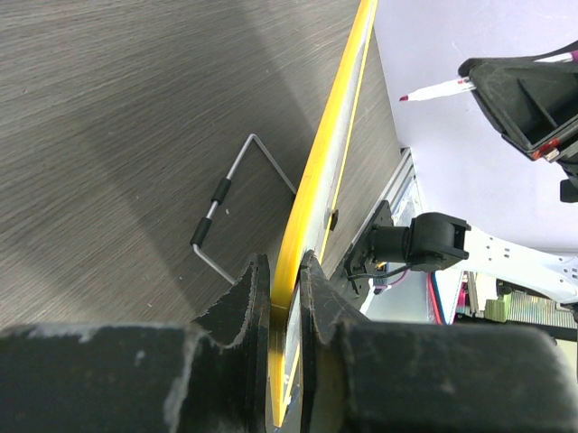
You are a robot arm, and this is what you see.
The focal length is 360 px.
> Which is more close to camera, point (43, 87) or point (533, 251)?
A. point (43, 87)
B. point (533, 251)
A. point (43, 87)
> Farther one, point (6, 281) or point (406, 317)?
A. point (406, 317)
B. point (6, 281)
A. point (406, 317)
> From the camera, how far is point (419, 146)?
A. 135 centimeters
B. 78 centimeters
B. 78 centimeters
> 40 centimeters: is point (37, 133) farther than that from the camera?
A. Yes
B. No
B. No
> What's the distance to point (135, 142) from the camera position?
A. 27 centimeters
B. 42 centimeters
A. 27 centimeters
